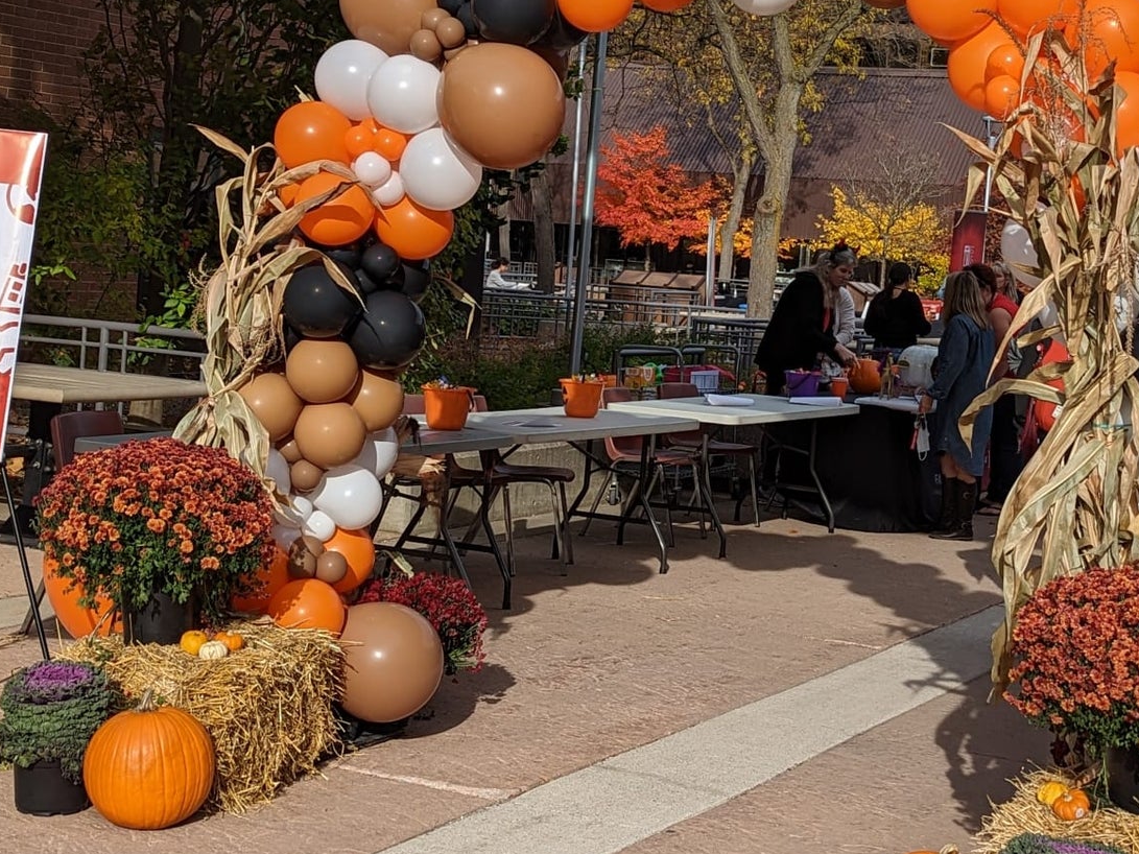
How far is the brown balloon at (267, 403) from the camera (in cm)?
659.0
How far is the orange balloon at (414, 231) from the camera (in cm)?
681.6
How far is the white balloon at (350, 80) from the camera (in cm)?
673.8
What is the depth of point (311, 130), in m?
6.742
